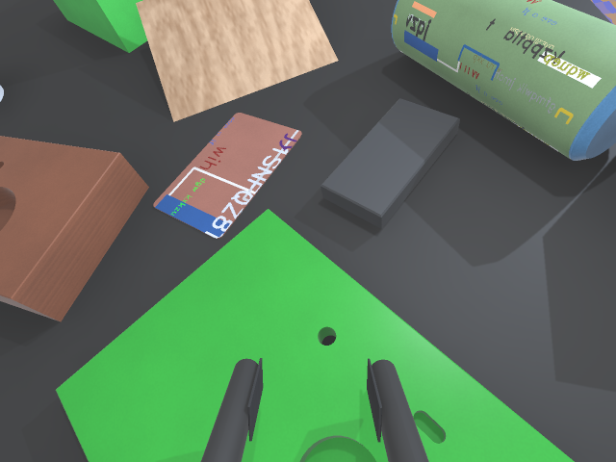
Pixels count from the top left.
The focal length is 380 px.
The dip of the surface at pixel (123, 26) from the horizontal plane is 90°.
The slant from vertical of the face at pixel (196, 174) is 90°.
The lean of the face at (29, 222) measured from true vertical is 90°.
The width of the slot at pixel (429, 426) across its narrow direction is 0.005 m.
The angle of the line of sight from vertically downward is 34°.
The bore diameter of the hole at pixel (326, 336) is 0.008 m.
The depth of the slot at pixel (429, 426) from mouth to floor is 0.005 m.
